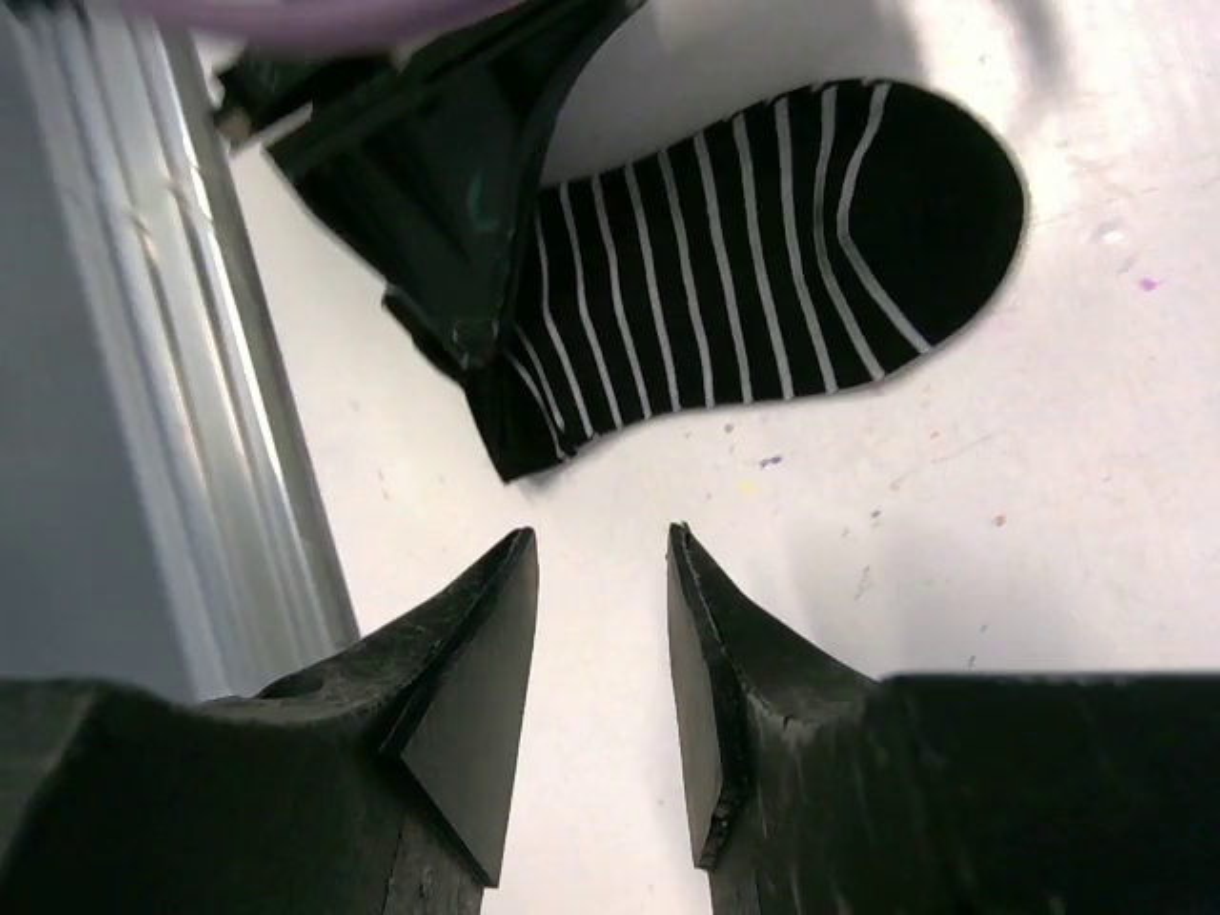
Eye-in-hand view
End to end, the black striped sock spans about 15.6 centimetres.
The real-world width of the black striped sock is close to 8.2 centimetres.
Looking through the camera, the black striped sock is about 21.3 centimetres away.
